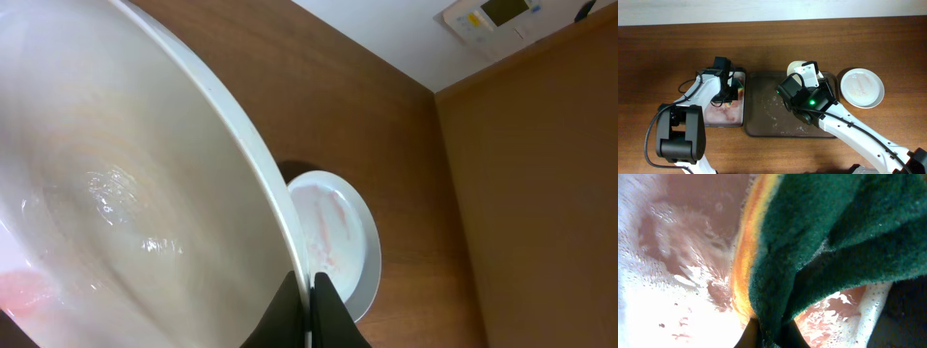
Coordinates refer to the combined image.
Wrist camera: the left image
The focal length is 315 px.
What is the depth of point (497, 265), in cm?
62.0
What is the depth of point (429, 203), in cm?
61.3
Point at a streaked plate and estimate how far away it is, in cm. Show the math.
Position in the image: (332, 232)
Endpoints: (323, 172), (360, 318)
Size in the image = sqrt((360 - 323)^2 + (318 - 172)^2) = 151 px
Physical size: about 18.8 cm
Depth = focal length * physical size / size in the image = 315 * 18.8 / 151 = 39.2 cm
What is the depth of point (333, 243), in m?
0.410
